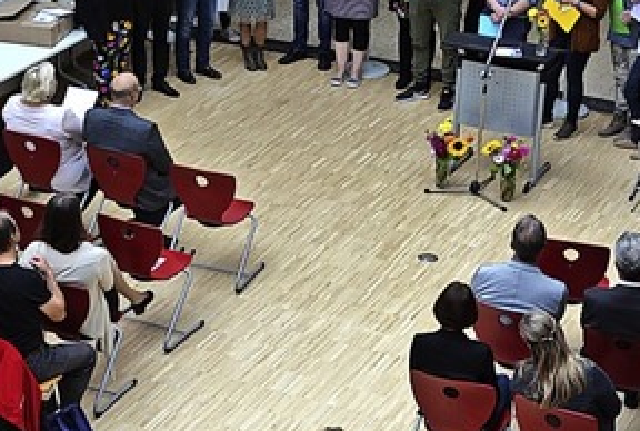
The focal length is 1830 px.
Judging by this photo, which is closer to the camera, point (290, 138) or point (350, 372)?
point (350, 372)

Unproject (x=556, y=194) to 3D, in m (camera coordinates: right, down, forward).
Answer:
(1.73, -0.15, 13.41)

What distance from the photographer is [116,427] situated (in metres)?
10.0

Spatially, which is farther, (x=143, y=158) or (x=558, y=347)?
(x=143, y=158)

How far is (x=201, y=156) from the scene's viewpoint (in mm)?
13725

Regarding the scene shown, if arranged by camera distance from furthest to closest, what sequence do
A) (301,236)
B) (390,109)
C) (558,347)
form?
(390,109) > (301,236) > (558,347)

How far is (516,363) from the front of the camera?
31.6 feet

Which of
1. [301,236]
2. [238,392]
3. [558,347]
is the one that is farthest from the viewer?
[301,236]

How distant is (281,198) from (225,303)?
173 centimetres

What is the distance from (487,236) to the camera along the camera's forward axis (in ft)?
41.4

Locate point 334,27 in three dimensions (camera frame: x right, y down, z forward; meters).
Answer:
(0.12, -1.56, 15.28)

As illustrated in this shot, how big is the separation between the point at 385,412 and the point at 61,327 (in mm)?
1876

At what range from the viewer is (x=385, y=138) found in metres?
14.2

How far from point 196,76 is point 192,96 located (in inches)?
19.3

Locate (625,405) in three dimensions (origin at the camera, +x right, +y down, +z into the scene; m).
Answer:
(1.74, 1.08, 10.42)

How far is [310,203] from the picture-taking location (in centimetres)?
1297

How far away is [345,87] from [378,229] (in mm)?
2916

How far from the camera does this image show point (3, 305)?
30.5 ft

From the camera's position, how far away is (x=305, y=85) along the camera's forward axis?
602 inches

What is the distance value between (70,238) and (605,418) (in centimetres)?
299

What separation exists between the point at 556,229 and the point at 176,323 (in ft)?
10.2

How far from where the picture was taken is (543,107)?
542 inches

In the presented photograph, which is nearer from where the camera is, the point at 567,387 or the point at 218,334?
the point at 567,387
